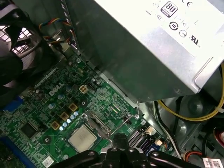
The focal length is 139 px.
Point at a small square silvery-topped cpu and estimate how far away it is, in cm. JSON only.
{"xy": [82, 138], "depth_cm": 20.3}
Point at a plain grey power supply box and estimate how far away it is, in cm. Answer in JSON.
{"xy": [140, 52], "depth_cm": 10.1}
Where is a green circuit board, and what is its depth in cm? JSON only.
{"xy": [42, 115], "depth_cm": 20.9}
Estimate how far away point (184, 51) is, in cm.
9.2
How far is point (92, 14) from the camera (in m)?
0.11
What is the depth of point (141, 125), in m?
0.22
